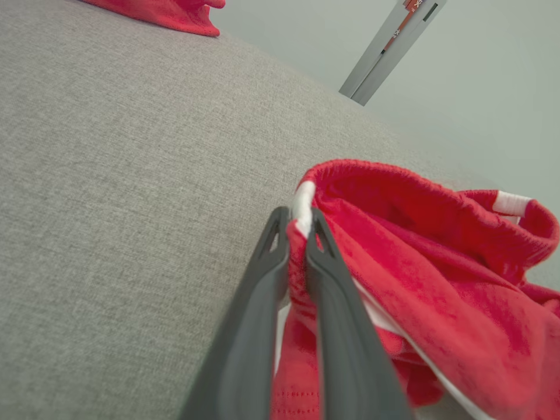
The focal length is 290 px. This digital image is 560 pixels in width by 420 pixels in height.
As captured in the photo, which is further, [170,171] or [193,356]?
[170,171]

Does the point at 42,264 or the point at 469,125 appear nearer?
the point at 42,264

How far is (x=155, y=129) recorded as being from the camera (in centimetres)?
17.1

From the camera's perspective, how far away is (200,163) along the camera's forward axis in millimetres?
170

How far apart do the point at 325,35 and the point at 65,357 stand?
65.2cm

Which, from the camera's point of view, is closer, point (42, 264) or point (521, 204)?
point (42, 264)

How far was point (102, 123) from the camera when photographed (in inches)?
6.19

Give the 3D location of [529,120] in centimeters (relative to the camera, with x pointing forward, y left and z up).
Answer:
(64.0, -60.1, 21.5)

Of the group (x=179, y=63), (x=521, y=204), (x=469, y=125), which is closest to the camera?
(x=521, y=204)

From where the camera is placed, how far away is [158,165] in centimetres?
15.7

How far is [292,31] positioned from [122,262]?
60.7 centimetres

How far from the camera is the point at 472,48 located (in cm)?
55.2

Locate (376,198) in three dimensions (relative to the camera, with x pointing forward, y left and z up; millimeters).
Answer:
(144, -50, 6)

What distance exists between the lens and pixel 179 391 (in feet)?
0.356

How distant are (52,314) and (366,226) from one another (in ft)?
0.434

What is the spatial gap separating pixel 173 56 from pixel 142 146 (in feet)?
0.364

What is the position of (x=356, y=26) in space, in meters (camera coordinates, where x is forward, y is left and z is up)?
(0.551, -0.156, 0.373)

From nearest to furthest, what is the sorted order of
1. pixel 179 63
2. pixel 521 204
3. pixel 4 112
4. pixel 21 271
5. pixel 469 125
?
pixel 21 271 < pixel 4 112 < pixel 521 204 < pixel 179 63 < pixel 469 125

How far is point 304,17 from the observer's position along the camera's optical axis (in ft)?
1.807

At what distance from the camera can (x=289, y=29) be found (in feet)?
1.874

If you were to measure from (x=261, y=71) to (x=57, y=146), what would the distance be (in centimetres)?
20.2

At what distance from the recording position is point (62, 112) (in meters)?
0.150

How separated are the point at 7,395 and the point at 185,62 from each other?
0.228 metres
